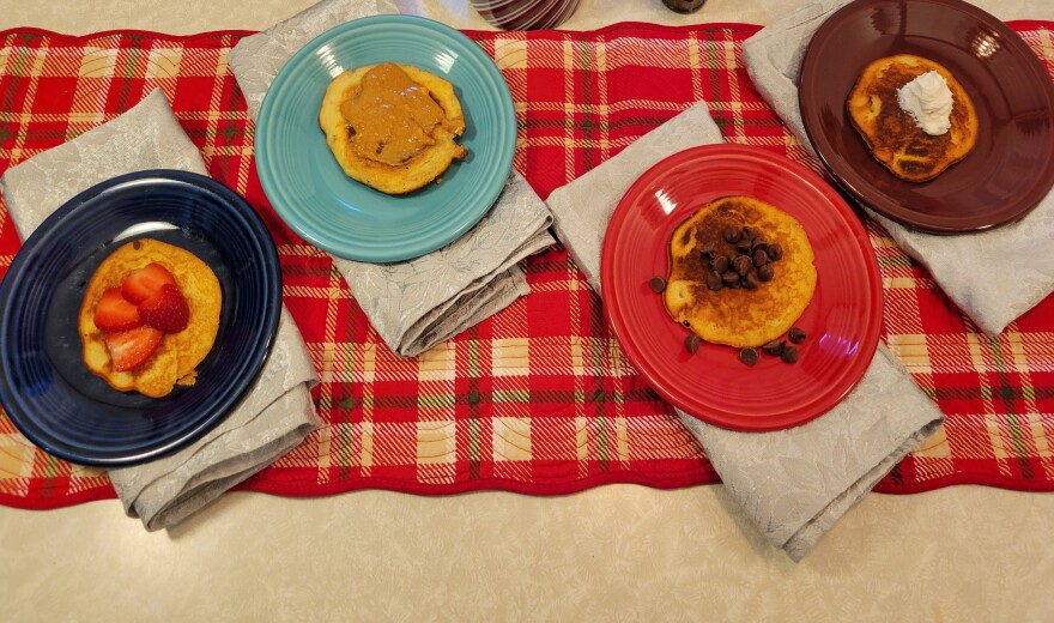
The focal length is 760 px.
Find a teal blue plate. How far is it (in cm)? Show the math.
Pixel: (351, 200)
Endpoints: (265, 193), (507, 90)
Apparent span = sqrt((507 - 265)**2 + (193 - 90)**2) = 263 px
Actual span ~ 18.0 cm
Distance = focal length * actual span / apparent span = 760 * 18.0 / 263 = 52.0 cm
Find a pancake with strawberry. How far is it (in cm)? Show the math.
Pixel: (149, 318)
Endpoints: (123, 391), (174, 246)
Apparent span = sqrt((174 - 123)**2 + (391 - 246)**2) = 154 px
Actual span ~ 9.8 cm
Distance = focal length * actual span / apparent span = 760 * 9.8 / 154 = 48.4 cm
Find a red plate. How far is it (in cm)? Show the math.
Pixel: (720, 366)
Endpoints: (638, 181), (842, 397)
Apparent span = sqrt((842 - 638)**2 + (397 - 181)**2) = 297 px
Actual span ~ 19.4 cm
Distance = focal length * actual span / apparent span = 760 * 19.4 / 297 = 49.6 cm
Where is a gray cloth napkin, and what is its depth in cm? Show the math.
Pixel: (779, 458)
Endpoints: (603, 163), (858, 501)
Apparent span = sqrt((858 - 603)**2 + (501 - 163)**2) = 423 px
Actual span ~ 26.6 cm
Distance = focal length * actual span / apparent span = 760 * 26.6 / 423 = 47.8 cm
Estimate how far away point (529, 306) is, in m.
0.543
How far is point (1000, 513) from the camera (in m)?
0.508
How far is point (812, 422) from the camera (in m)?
0.485
